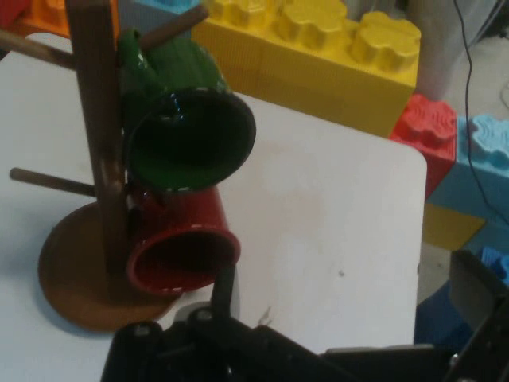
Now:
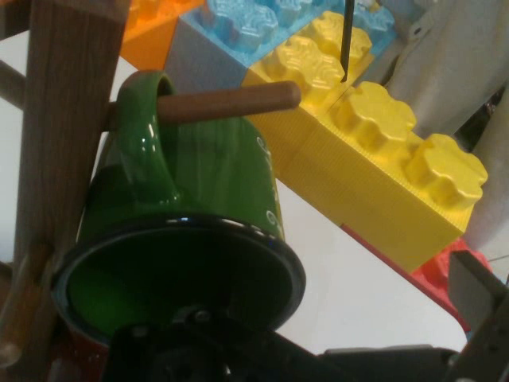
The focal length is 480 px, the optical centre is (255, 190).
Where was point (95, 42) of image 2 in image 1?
[101, 20]
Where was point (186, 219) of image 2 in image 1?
[175, 95]
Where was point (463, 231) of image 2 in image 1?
[414, 85]
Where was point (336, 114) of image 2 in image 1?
[278, 28]
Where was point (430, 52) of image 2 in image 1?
out of view
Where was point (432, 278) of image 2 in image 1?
[406, 135]
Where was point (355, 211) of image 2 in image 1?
[324, 104]
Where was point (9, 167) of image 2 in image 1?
[46, 152]
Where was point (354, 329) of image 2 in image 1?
[335, 178]
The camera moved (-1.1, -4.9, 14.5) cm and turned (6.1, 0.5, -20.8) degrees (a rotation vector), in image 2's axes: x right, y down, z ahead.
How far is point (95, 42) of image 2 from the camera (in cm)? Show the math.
In image 1: (101, 20)
Lens distortion: small
Corrected for the turn = (101, 20) rotated by (-6.1, -0.5, 20.8) degrees = (161, 32)
Disparity in x = 161 - 95 = 66 px
Pixels from centre = 161 - 255 = -94 px
Depth = (focal length * move right - pixels from centre * move ahead) / disparity = (480 * (-1.1) - (-94) * 14.5) / 66 = (-528 - (-1363)) / 66 = 835 / 66 = 12.7 cm
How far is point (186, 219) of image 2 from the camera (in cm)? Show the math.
In image 1: (175, 95)
Lens distortion: small
Corrected for the turn = (175, 95) rotated by (-6.1, -0.5, 20.8) degrees = (201, 124)
Disparity in y = 124 - 219 = -95 px
Pixels from centre = 124 - 190 = -66 px
Depth = (focal length * move down - pixels from centre * move ahead) / disparity = (480 * (-4.9) - (-66) * 14.5) / (-95) = (-2352 - (-957)) / (-95) = -1395 / (-95) = 14.7 cm
